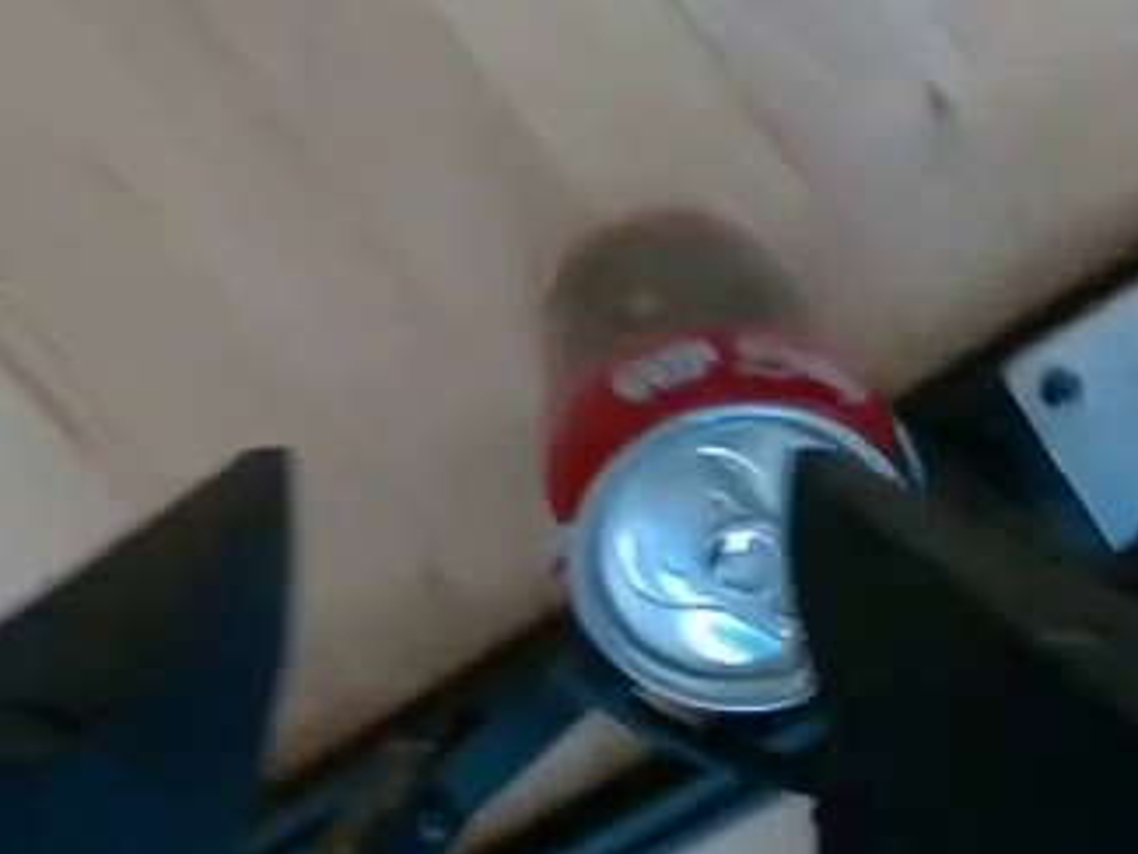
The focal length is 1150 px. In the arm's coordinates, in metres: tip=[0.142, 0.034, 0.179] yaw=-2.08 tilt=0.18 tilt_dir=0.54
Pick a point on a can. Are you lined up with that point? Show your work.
Can: at (698, 390)
Spot straight below the gripper: (600, 196)
Gap right in the image ≈ 0.019 m
Gap up in the image ≈ -0.011 m
Image right, in the arm's axes = (cos(yaw), sin(yaw)) = (cos(-2.08), sin(-2.08)) = (-0.487, -0.873)
Image up, in the arm's axes = (-sin(yaw), cos(yaw)) = (0.873, -0.487)
Move = gap right × image right + gap up × image up = 0.019 × (-0.487, -0.873) + (-0.011) × (0.873, -0.487) = (-0.019, -0.011) m
Goal = tip + move = (0.142, 0.034) + (-0.019, -0.011) = (0.123, 0.023) m
Length of the move = √((-0.019)² + (-0.011)²) = 0.022 m
Lined up (within 0.02 m)? 0.022 ≥ 0.02, so no
